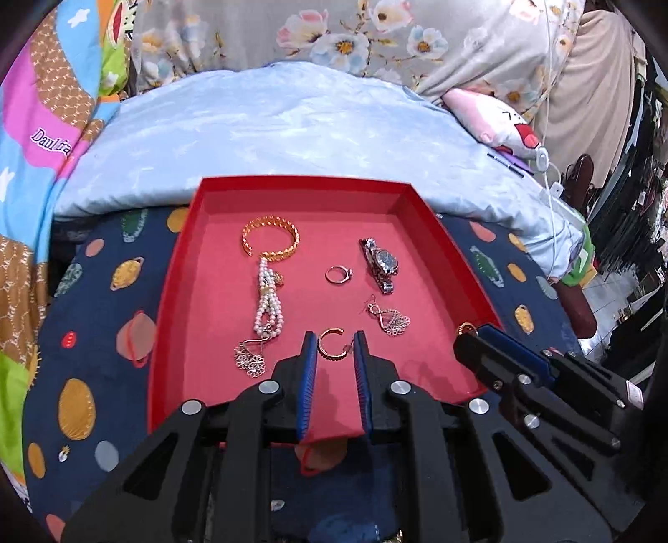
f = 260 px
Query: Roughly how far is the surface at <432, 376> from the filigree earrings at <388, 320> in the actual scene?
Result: 0.062 metres
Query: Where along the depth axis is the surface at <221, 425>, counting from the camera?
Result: 0.063 metres
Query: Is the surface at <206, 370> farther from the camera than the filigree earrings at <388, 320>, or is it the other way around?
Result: the filigree earrings at <388, 320>
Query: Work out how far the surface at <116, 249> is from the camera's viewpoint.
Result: 0.209 metres
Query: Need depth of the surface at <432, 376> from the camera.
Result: 0.186 metres
